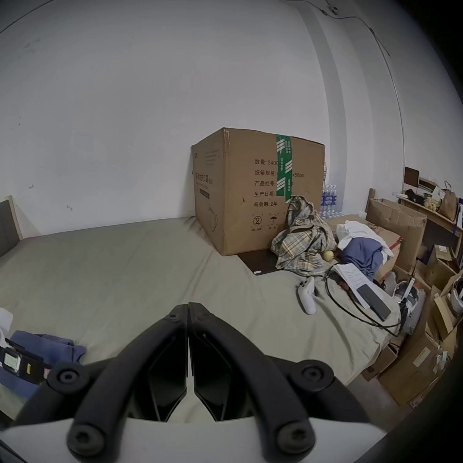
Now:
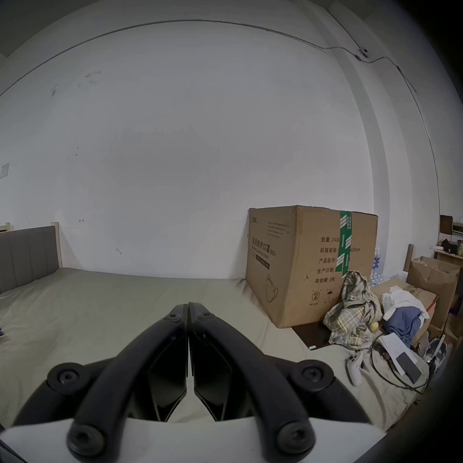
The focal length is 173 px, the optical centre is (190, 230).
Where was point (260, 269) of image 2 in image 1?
[204, 201]
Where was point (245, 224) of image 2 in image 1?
[188, 162]
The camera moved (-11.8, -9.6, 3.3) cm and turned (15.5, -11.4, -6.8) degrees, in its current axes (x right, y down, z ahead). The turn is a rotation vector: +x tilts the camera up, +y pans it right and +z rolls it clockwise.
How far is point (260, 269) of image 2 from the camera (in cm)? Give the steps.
Same point in image 1: (204, 201)
Lens distortion: too large to triangulate
Depth ≈ 87.8 cm
